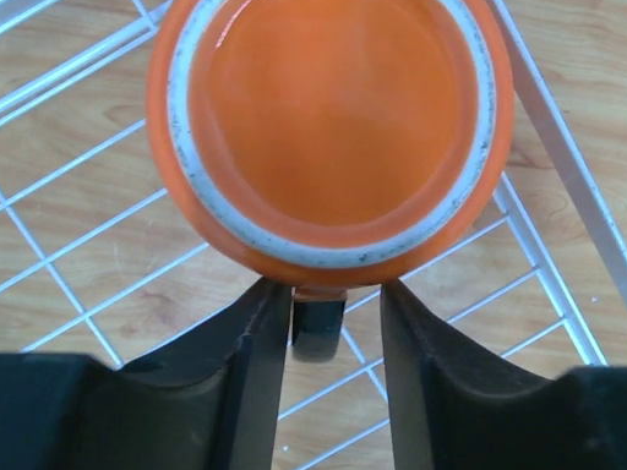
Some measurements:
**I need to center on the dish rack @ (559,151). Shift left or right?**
Right

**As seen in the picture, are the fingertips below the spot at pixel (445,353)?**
No

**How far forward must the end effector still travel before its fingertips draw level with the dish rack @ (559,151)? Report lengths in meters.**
0.102 m

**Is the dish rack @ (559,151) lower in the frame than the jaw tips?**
No

